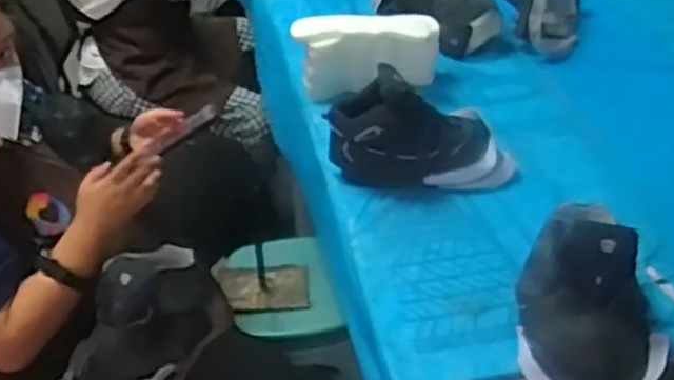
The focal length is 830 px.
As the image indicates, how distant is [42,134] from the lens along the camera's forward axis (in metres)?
1.486

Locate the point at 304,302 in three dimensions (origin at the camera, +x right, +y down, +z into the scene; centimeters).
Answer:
(-6.2, 21.9, 162.6)

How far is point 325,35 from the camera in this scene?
1.605 m

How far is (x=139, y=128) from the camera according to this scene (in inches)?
58.50

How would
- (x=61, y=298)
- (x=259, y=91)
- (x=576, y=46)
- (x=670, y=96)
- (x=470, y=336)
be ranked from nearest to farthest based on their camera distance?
(x=470, y=336)
(x=61, y=298)
(x=670, y=96)
(x=576, y=46)
(x=259, y=91)

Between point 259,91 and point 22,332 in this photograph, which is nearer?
point 22,332

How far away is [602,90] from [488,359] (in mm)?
706

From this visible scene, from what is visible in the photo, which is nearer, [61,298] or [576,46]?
[61,298]

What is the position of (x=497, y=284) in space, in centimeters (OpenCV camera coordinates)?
(23.5, 13.8, 122.3)

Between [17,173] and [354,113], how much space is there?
557 mm

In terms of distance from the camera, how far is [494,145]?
4.675 feet

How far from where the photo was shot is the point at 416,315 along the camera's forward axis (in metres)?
1.206

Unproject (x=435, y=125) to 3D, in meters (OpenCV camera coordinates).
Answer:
(0.167, -0.109, 1.412)

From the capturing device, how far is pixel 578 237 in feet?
3.567

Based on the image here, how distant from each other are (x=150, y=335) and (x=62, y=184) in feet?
0.984

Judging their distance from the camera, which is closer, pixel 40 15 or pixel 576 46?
pixel 576 46

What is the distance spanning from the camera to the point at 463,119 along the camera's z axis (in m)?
1.422

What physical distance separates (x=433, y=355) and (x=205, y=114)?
0.577m

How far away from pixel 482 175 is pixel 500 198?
5.7 centimetres

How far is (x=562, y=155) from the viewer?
4.729 ft

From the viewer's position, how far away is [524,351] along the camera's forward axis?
1.132 metres

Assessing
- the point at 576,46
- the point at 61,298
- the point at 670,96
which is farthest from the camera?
the point at 576,46

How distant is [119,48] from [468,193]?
1205mm
